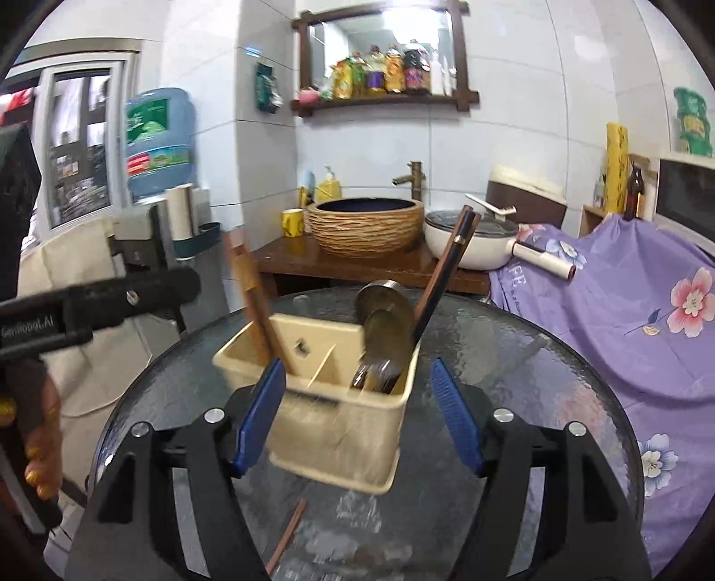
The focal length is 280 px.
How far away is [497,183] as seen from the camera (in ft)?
2.542

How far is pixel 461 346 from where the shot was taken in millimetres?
434

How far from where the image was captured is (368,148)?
1.041 meters

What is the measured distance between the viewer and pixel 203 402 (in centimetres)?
32.5

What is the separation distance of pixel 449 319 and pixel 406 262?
0.303 meters

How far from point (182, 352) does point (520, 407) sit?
56.1 centimetres

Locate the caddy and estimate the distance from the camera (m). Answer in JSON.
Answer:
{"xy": [340, 429], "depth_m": 0.170}

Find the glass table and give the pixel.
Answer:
(514, 358)

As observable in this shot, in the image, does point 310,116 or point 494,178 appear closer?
point 494,178

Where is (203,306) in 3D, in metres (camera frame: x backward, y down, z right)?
(-0.948, 0.070, -0.600)

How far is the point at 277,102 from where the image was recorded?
81.0cm

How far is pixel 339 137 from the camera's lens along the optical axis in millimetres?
1053

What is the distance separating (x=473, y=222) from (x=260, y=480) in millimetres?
314

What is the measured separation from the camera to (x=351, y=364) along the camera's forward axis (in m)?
0.227

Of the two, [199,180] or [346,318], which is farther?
[199,180]

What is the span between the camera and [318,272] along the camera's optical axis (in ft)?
2.610

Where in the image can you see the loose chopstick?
(292, 525)

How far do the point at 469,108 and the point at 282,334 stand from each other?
1089 mm

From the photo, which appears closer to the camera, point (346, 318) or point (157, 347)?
point (346, 318)

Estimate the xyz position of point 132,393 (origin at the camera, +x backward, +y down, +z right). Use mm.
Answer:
(-314, 174, -372)
